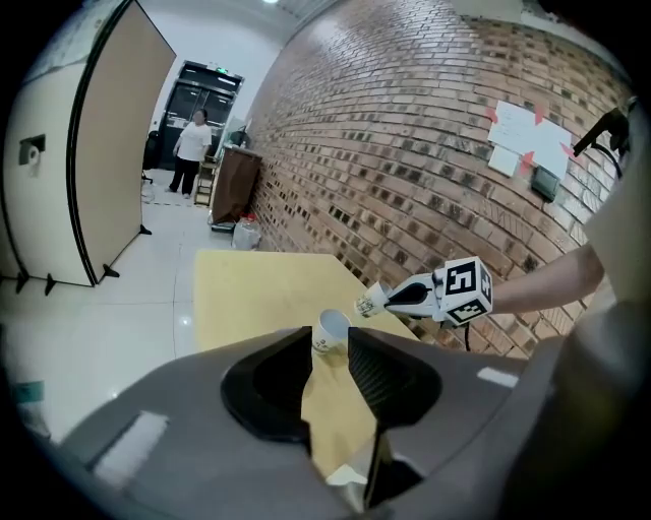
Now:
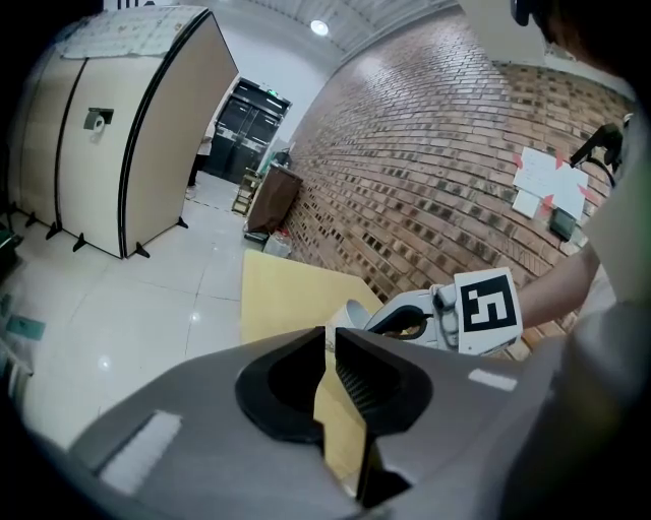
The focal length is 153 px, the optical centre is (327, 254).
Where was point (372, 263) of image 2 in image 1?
[342, 238]
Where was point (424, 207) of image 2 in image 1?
[390, 171]
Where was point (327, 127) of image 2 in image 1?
[282, 97]
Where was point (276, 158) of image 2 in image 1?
[230, 139]
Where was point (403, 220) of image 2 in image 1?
[369, 188]
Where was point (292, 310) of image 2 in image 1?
[252, 310]
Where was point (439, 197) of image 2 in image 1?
[406, 158]
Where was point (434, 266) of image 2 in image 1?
[406, 234]
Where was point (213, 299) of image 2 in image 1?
[190, 303]
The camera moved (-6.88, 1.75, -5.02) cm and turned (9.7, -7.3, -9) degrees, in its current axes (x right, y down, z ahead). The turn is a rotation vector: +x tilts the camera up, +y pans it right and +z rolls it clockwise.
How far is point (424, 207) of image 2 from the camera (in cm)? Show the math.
Match in image 1: (390, 171)
Lens distortion: too large to triangulate
Estimated depth ~ 63.5 cm
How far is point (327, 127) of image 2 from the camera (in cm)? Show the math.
Match in image 1: (282, 97)
Lens distortion: too large to triangulate
Estimated depth ~ 192.8 cm
